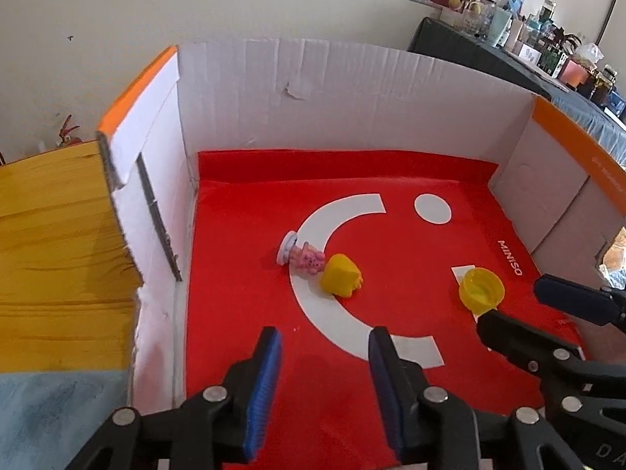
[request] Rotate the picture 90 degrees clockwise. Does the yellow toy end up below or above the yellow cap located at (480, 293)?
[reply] above
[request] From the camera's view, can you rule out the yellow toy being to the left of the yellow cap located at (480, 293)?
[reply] no
